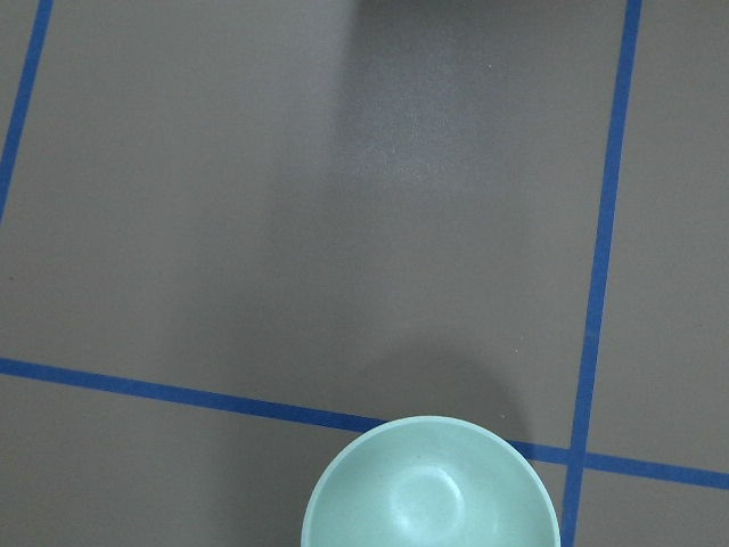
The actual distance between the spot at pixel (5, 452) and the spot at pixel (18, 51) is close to 11 inches.
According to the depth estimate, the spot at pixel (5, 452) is 13 inches from the camera.
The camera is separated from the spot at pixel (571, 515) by 13 inches.
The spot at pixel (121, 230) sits 14 inches from the camera.
